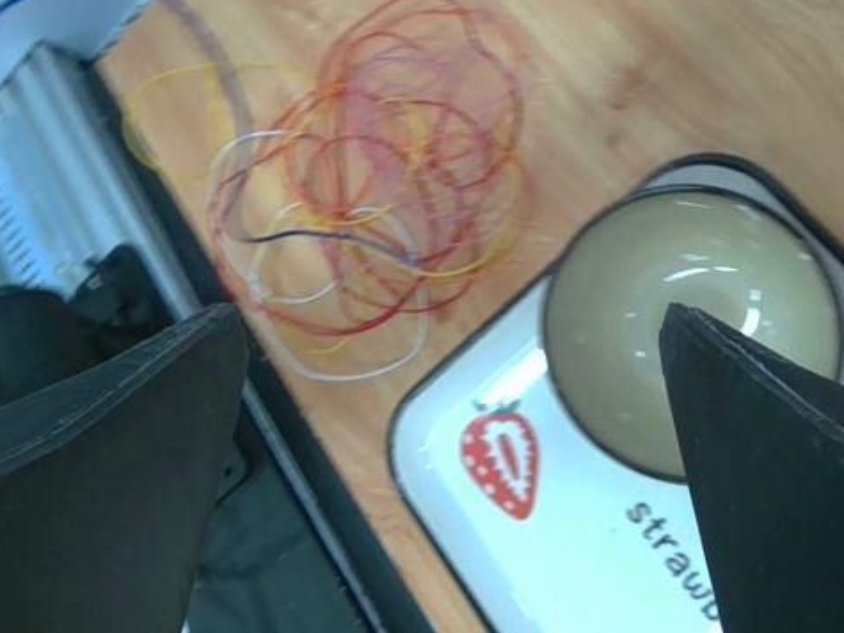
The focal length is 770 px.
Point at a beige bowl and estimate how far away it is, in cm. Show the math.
Position in the image: (686, 246)
Edge pixels: (563, 399), (800, 242)
Size in pixels = √((800 - 563)² + (399 - 242)²) = 284 px
True size ≈ 12.5 cm
Depth = focal length × true size / size in pixels = 770 × 12.5 / 284 = 33.9 cm
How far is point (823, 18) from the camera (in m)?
0.392
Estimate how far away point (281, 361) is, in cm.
50.4
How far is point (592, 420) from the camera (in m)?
0.353
